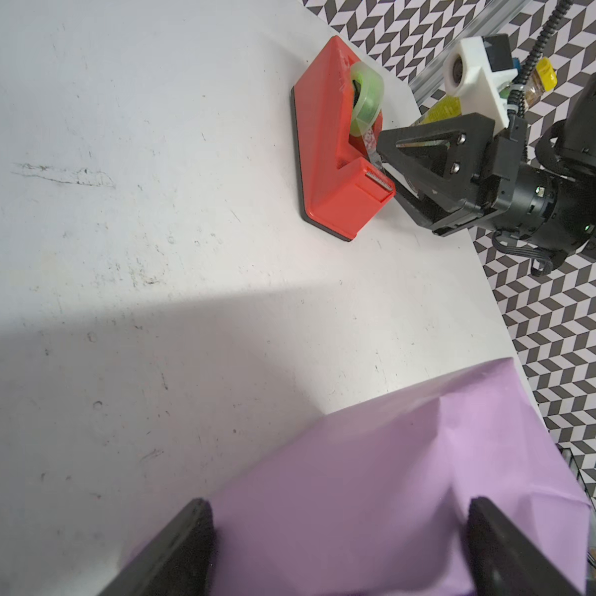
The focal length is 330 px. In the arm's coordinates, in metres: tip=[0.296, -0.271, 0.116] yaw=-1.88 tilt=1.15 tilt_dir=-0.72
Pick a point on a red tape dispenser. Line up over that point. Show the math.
Red tape dispenser: at (346, 189)
Spot straight below the gripper: (323, 510)
Offset right in the image ≈ 0.067 m
Offset up in the image ≈ 0.215 m
Image right, in the arm's axes = (cos(yaw), sin(yaw)) = (cos(-1.88), sin(-1.88)) = (-0.304, -0.953)
Image up, in the arm's axes = (-sin(yaw), cos(yaw)) = (0.953, -0.304)
Move = offset right * image right + offset up * image up = 0.067 * (-0.304, -0.953) + 0.215 * (0.953, -0.304) = (0.185, -0.129) m
Goal = tip + move = (0.296, -0.271) + (0.185, -0.129) = (0.481, -0.400) m
Length of the move = sqrt(0.185^2 + (-0.129)^2) = 0.226 m
Already lined up (within 0.02 m)? 0.226 >= 0.02, so no
